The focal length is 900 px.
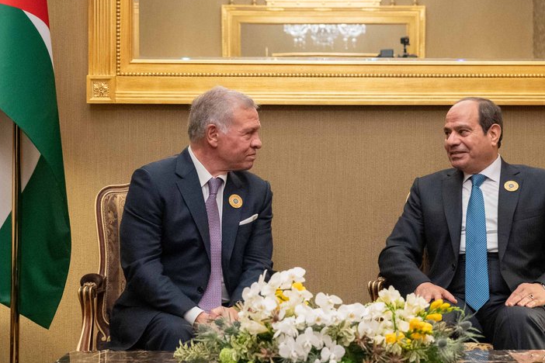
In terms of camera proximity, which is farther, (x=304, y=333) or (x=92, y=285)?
(x=92, y=285)

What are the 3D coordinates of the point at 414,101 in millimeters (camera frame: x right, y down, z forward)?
(635, -359, 4005)

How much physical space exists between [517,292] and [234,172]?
45.6 inches

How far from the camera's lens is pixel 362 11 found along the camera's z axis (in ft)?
13.6

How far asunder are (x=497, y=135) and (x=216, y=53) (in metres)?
1.36

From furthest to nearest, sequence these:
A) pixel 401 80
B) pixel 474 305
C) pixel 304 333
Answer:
pixel 401 80, pixel 474 305, pixel 304 333

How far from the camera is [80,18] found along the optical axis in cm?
410

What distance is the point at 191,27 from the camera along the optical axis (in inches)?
164

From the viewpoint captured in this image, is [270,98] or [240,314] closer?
[240,314]

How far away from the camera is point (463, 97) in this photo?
13.1ft

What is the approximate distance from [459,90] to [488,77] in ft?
0.47

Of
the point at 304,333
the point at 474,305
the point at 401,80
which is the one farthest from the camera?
the point at 401,80

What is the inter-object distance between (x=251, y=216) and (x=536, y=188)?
1101mm

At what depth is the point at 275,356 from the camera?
219cm

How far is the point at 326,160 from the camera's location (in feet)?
13.4

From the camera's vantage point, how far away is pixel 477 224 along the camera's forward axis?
3.39 meters

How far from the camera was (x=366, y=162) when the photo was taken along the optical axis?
407cm

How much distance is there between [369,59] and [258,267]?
1215mm

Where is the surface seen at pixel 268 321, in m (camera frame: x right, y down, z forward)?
(-0.01, 0.34, 2.19)

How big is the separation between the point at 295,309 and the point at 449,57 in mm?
2196

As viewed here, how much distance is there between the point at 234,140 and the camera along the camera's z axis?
10.9 ft

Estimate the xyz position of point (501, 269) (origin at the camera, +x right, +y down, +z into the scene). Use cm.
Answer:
(86, 33, 333)

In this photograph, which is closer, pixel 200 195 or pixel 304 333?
pixel 304 333
